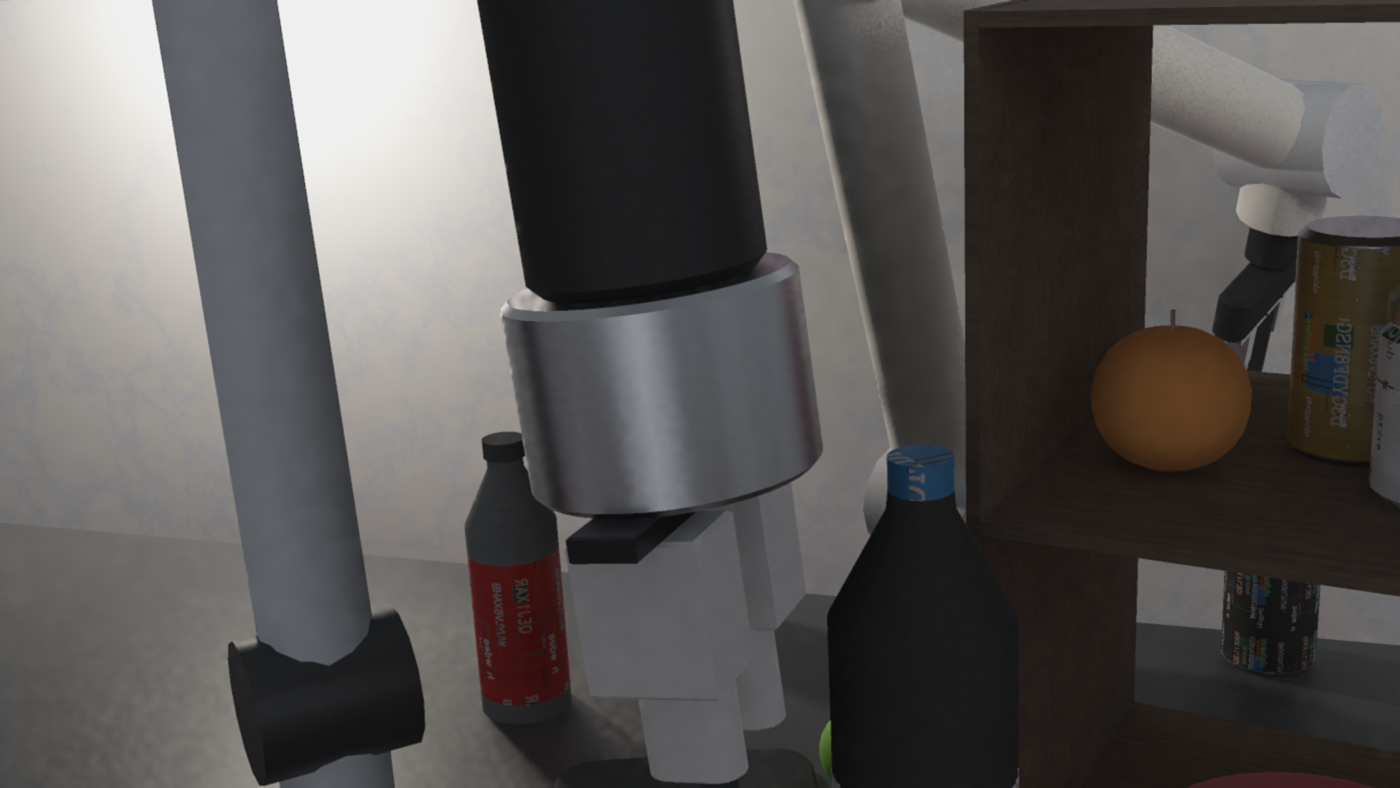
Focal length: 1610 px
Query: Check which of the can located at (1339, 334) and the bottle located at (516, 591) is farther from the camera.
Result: the bottle
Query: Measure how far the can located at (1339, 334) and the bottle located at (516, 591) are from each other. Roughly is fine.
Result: 57 cm
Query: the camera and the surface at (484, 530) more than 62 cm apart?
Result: yes
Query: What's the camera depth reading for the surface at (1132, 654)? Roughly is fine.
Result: 110 cm
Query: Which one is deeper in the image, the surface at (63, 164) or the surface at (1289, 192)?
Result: the surface at (63, 164)
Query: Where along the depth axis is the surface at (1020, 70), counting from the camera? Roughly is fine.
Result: 78 cm
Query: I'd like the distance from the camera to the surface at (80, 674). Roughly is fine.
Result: 127 cm
